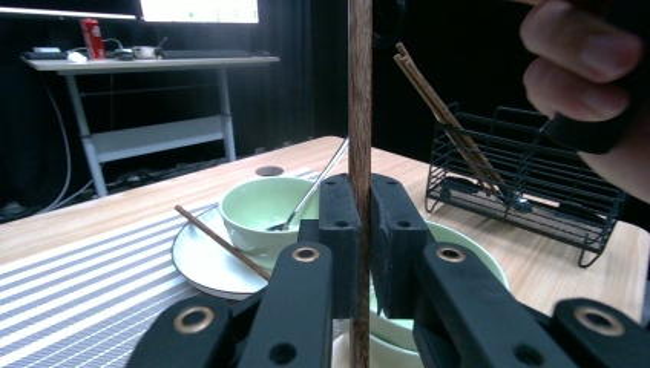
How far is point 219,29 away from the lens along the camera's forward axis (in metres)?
2.06

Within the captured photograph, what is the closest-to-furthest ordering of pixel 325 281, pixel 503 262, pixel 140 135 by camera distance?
pixel 325 281, pixel 503 262, pixel 140 135

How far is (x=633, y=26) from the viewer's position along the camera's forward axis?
111mm

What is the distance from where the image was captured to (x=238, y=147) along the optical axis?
2448 millimetres

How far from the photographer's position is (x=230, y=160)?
2134mm

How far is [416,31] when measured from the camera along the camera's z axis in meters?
1.24

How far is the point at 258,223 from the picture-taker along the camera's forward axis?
0.38m

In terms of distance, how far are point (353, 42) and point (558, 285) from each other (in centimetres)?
37.6

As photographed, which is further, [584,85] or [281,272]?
[584,85]

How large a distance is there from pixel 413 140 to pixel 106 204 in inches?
43.88

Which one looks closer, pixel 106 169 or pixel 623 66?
pixel 623 66

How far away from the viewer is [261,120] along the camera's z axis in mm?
2495

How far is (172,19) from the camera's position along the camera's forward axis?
5.521 feet

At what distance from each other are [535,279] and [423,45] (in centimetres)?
107.3

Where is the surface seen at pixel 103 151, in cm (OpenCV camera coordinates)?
(-111.0, -16.8, 165.7)

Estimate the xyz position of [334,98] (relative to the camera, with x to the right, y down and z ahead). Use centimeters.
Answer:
(5.2, -42.2, 164.0)

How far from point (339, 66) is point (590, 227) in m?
1.34
